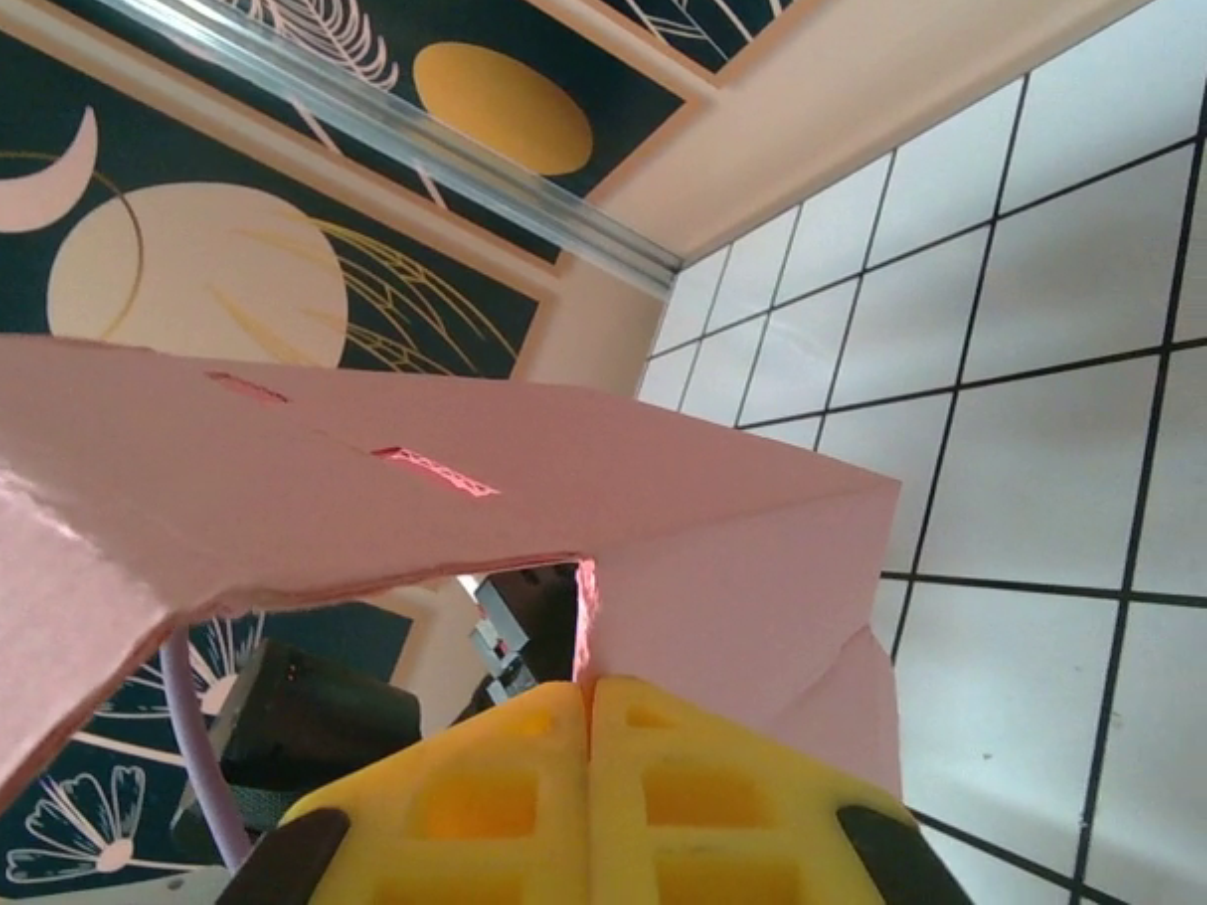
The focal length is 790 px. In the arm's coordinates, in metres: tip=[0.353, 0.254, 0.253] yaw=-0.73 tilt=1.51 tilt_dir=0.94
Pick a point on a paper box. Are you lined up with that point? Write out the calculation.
Paper box: at (126, 492)
Spot straight below the gripper: (587, 725)
Gap right in the image ≈ 0.012 m, after correcting for the viewing angle (in raw pixels, the point is left of the landing spot)
Gap up in the image ≈ -0.005 m, after correcting for the viewing angle (in raw pixels, the point is above the landing spot)
Image right, in the arm's axes = (cos(yaw), sin(yaw)) = (cos(-0.73), sin(-0.73)) = (0.745, -0.667)
Image up, in the arm's axes = (-sin(yaw), cos(yaw)) = (0.667, 0.745)
Move = gap right × image right + gap up × image up = 0.012 × (0.745, -0.667) + (-0.005) × (0.667, 0.745) = (0.006, -0.012) m
New position = tip + move = (0.353, 0.254) + (0.006, -0.012) = (0.359, 0.242) m
Distance to move = √(0.006² + (-0.012)²) = 0.013 m
Lined up (within 0.02 m)? 0.013 < 0.02, so yes
